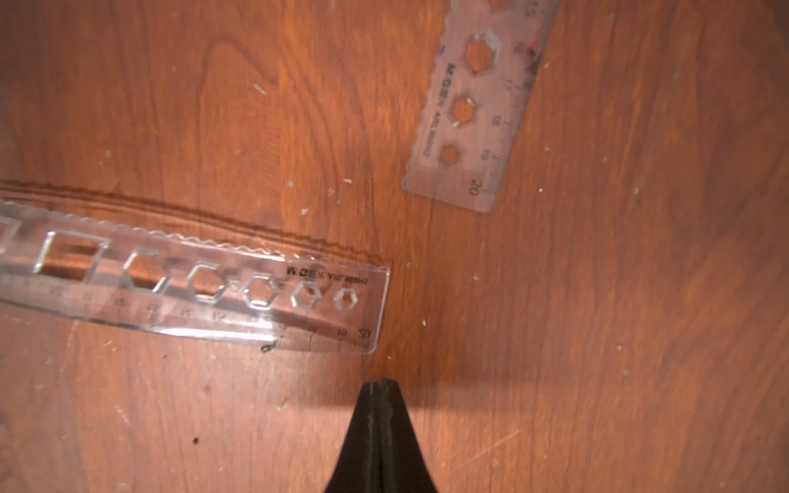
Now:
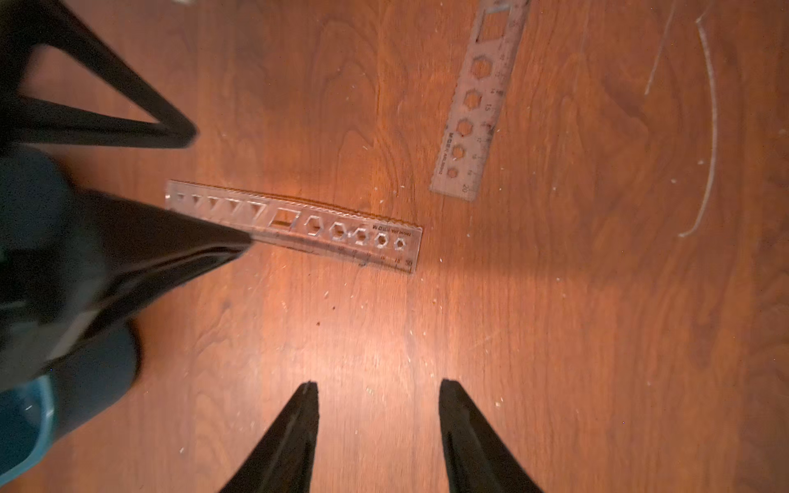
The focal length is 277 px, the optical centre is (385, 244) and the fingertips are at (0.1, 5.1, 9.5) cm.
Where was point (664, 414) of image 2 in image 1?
out of view
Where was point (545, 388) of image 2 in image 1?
out of view
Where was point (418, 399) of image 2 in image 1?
out of view
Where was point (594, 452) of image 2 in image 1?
out of view
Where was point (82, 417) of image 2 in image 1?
out of view
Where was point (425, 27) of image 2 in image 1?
out of view
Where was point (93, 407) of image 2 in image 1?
out of view
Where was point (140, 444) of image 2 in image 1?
out of view
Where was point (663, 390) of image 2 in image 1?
[738, 490]
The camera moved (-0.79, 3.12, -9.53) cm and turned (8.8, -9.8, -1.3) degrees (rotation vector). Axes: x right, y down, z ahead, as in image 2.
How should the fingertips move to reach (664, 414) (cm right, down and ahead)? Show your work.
In image 1: out of view, so can't triangulate
Depth by eye ≈ 16.8 cm
Right of the camera ≈ 17.0 cm
Down from the camera ≈ 9.7 cm
From the fingertips = (right, down, depth) − fingertips = (17.0, 9.7, 16.8) − (0.1, 5.1, 9.5) = (16.9, 4.6, 7.3) cm
Between the fingers? no
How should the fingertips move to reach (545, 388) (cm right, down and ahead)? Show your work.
In image 1: out of view, so can't triangulate
Depth by eye ≈ 17.8 cm
Right of the camera ≈ 10.3 cm
Down from the camera ≈ 8.6 cm
From the fingertips = (right, down, depth) − fingertips = (10.3, 8.6, 17.8) − (0.1, 5.1, 9.5) = (10.2, 3.5, 8.3) cm
Between the fingers? no
